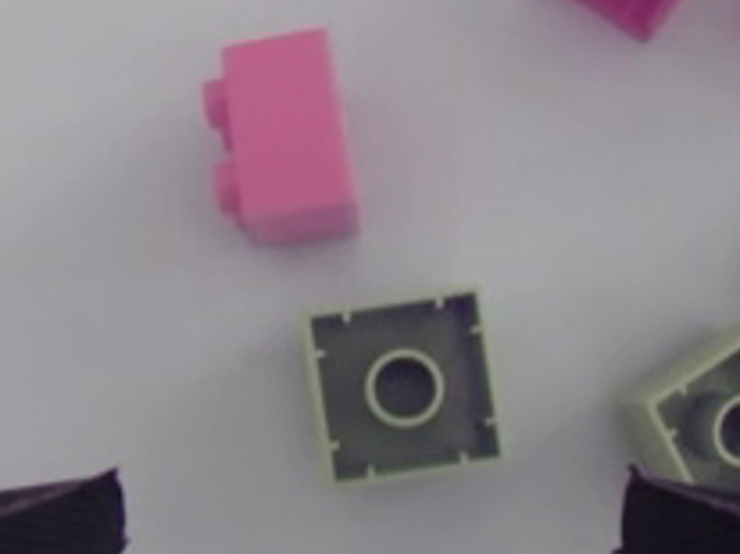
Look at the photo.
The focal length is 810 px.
> Any idea how far the red neighbour at (287, 130) is from pixel (159, 212)? Use m.
Approximately 0.043 m.
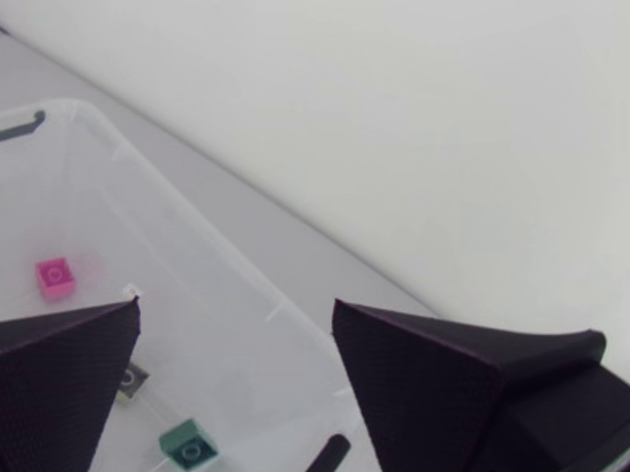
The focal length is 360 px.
> Any idea how far pixel (37, 152) is from pixel (519, 203)? Use m.
Approximately 0.544 m.
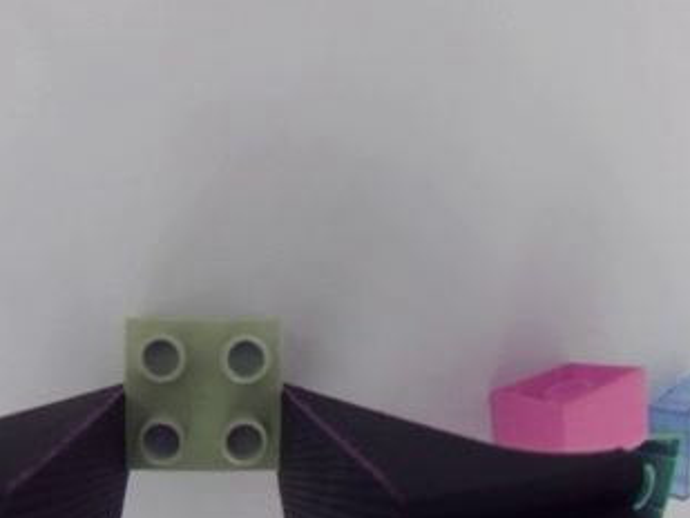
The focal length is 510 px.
> Any idea how far pixel (628, 148) is from pixel (94, 92)? Use m.
Approximately 0.174 m.
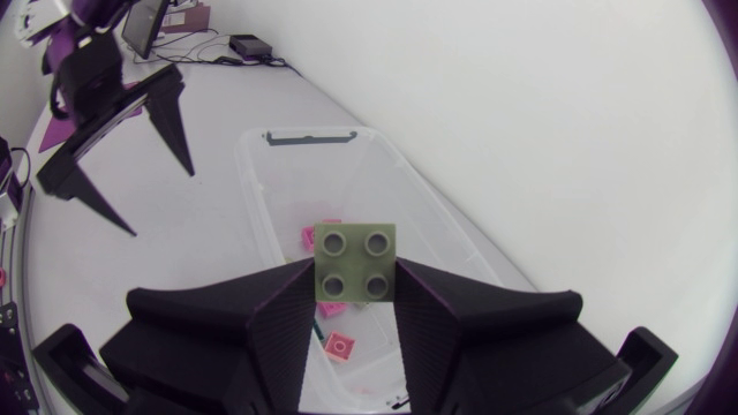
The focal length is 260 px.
> Any idea how far pixel (400, 13) is from the lime brick at (355, 264)? Use m.
Approximately 0.655 m.
